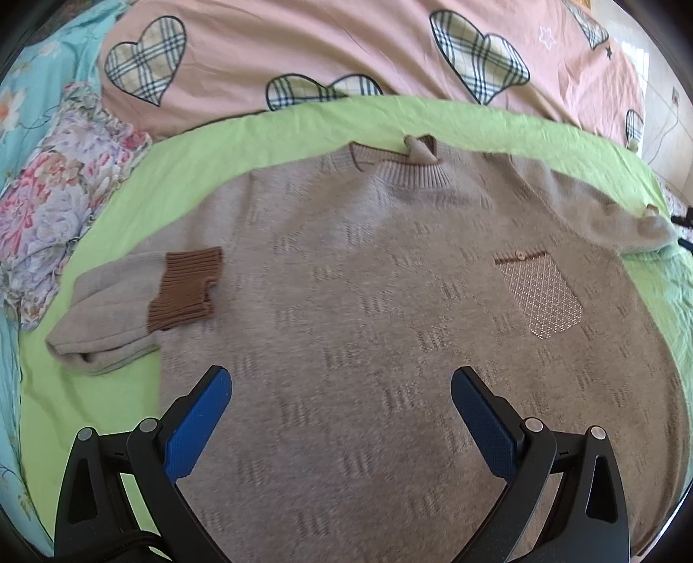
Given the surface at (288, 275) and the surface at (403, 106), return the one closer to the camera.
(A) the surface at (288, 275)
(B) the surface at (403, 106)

(A)

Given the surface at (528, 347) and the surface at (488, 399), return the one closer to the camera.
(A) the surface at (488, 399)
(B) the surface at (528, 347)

(A)

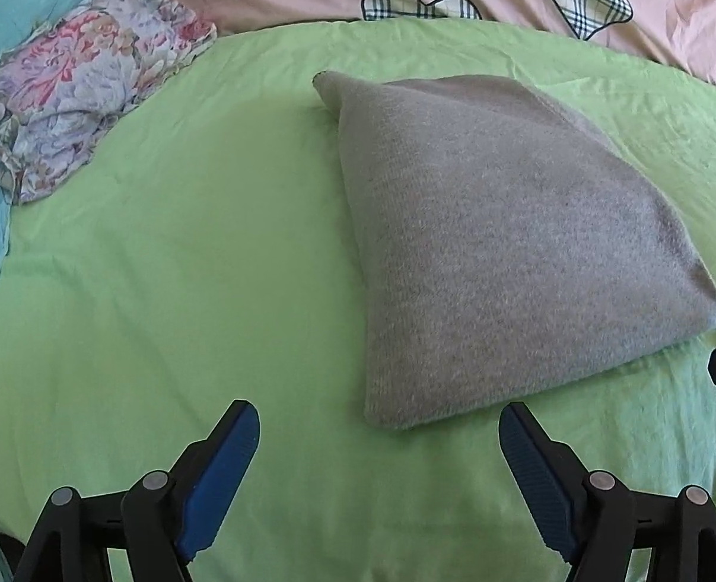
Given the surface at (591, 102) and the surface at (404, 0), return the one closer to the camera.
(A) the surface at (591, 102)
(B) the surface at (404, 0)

(A)

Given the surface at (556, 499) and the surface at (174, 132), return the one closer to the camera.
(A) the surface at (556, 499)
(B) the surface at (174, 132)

(A)

